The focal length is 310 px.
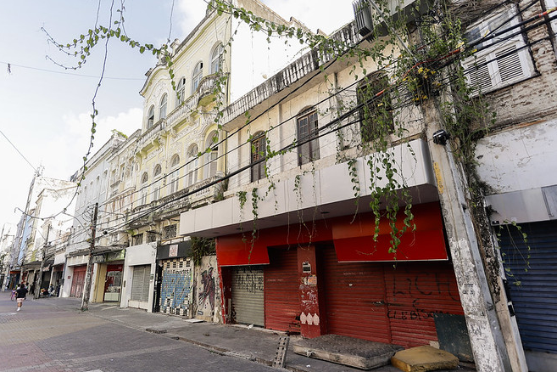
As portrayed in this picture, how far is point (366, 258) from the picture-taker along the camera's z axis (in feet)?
26.7

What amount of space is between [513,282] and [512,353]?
1298 millimetres

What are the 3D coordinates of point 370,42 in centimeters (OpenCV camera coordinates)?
(255, -401, 867)

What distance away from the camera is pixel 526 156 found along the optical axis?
20.9 feet

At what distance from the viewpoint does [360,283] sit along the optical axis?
9.05m

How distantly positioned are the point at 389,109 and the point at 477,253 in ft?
12.0

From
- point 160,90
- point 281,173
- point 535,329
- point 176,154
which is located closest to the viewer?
point 535,329

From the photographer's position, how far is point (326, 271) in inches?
391

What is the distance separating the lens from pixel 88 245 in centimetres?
2655

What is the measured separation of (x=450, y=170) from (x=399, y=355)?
412 cm

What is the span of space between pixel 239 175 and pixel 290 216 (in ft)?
14.0

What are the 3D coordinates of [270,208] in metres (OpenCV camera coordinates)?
(-0.29, 0.67, 9.31)

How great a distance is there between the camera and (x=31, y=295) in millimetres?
38808

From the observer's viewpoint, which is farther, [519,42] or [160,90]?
[160,90]

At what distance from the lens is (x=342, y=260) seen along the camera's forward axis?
28.1ft

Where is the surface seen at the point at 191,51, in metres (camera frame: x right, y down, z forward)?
(-5.48, -8.40, 18.44)

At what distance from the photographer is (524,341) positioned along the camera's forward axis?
20.4ft

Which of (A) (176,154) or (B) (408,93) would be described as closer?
(B) (408,93)

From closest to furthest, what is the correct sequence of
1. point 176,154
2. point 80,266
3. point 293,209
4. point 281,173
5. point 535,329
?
1. point 535,329
2. point 293,209
3. point 281,173
4. point 176,154
5. point 80,266

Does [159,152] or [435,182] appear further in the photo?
[159,152]

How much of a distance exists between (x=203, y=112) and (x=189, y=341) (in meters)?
10.3

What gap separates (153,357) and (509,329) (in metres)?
7.67

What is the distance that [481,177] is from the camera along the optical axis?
6.83m
